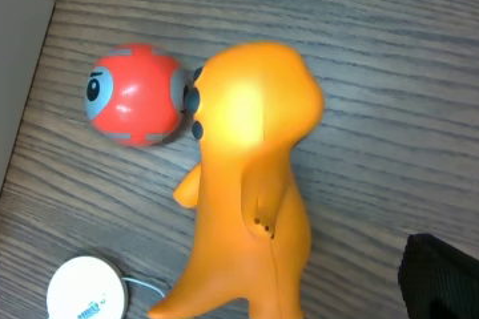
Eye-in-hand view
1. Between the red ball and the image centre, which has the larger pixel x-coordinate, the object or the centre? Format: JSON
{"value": "the centre"}
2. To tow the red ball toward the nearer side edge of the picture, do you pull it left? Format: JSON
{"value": "yes"}
